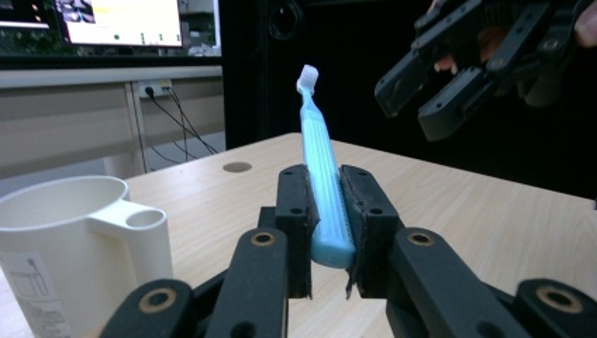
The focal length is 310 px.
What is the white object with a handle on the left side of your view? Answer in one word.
Cup
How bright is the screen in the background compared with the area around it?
The screen is very bright and partly washed out compared with its darker surroundings.
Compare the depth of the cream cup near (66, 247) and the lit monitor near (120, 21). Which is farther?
lit monitor
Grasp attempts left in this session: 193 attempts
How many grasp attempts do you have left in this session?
I have 193 grasp attempts left in this session.
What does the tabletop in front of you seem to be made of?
Light wood or wood laminate
